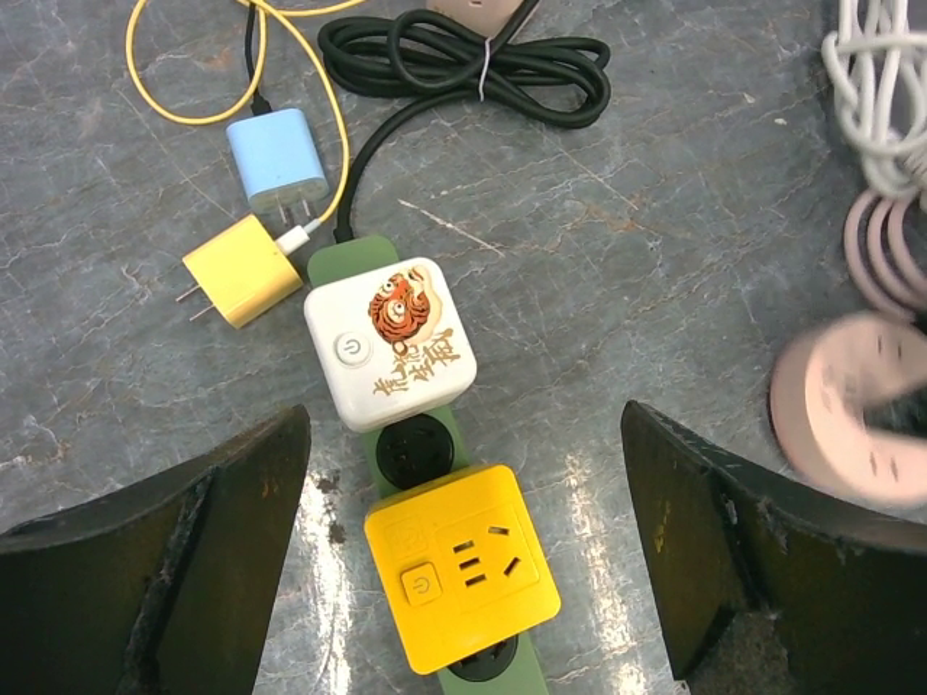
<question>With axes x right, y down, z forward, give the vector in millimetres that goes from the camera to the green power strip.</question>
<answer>(-66, -44, 285)</answer>
